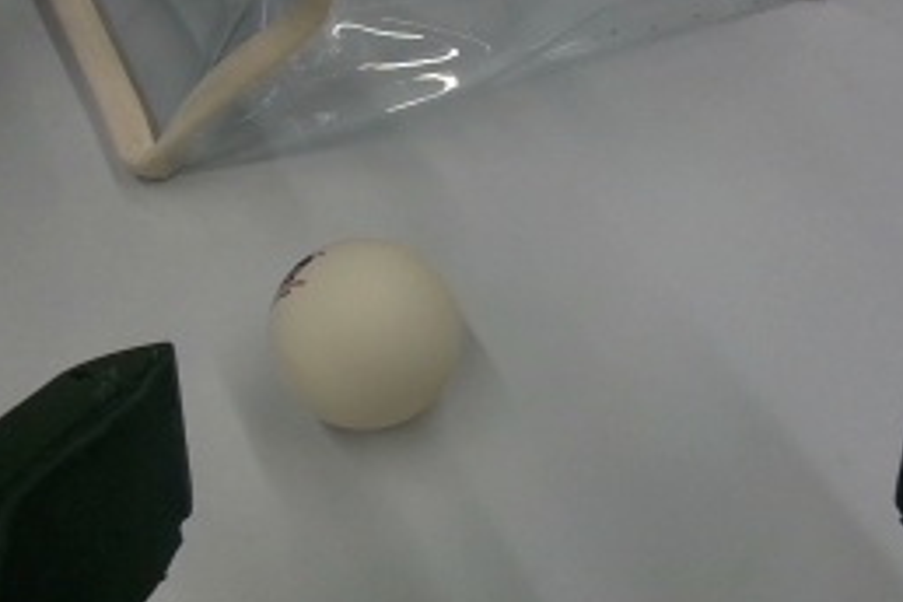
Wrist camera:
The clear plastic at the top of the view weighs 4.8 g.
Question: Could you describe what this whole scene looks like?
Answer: A small off-white ball with a dark printed mark sits on a plain pale surface. Above it is part of a clear plastic bag or sheet with a bent, light tan strip at its left end. Dark gripper fingers poke in at the left and right edges.

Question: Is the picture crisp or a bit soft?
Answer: A bit soft and grainy

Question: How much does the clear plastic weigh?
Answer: 4.8 g

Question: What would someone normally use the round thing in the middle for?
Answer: It looks like a ping-pong ball, which is normally used for playing table tennis.

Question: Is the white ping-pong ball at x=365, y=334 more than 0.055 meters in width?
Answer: no

